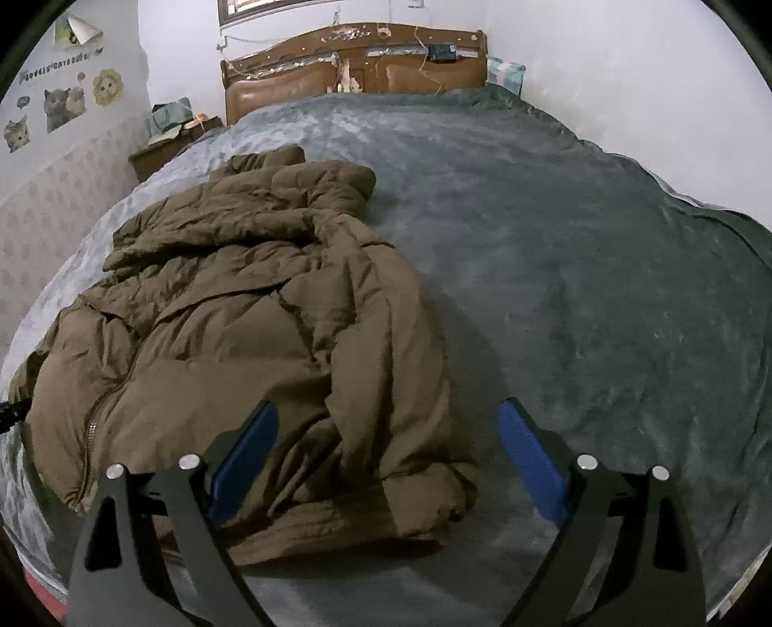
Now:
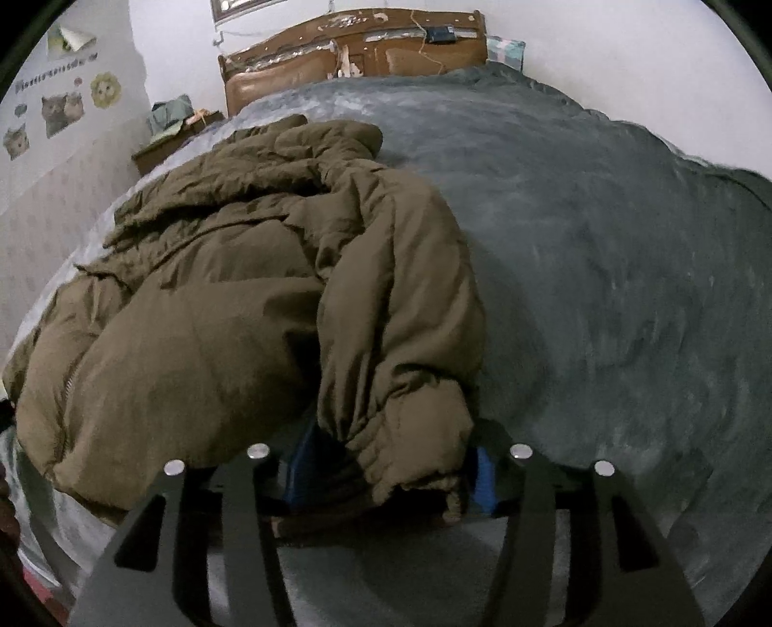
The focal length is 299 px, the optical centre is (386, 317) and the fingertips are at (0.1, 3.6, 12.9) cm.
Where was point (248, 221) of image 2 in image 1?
[249, 290]
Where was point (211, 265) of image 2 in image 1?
[221, 343]
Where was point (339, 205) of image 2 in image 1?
[332, 293]
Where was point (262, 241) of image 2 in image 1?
[264, 323]
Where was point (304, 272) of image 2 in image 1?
[302, 353]
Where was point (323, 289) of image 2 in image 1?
[325, 379]
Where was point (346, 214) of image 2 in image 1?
[340, 302]
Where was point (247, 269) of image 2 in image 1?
[253, 349]
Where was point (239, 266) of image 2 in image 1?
[246, 345]
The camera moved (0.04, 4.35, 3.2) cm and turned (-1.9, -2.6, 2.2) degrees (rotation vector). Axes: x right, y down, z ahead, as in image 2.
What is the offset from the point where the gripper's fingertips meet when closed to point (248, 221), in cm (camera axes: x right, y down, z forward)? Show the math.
Match in image 1: (249, 290)
Lens distortion: too large to triangulate
Depth ≈ 19.1 cm
Right of the camera ≈ -10.0 cm
Down from the camera ≈ -7.0 cm
Offset = (right, down, depth) - fingertips = (-10.0, -7.0, 19.1) - (0.1, 3.6, 12.9) = (-10.1, -10.6, 6.2) cm
Between the fingers? no
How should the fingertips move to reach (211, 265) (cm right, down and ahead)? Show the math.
Match in image 1: (221, 343)
Lens distortion: too large to triangulate
Depth ≈ 14.8 cm
Right of the camera ≈ -10.0 cm
Down from the camera ≈ -2.9 cm
Offset = (right, down, depth) - fingertips = (-10.0, -2.9, 14.8) - (0.1, 3.6, 12.9) = (-10.1, -6.5, 1.9) cm
Between the fingers? no
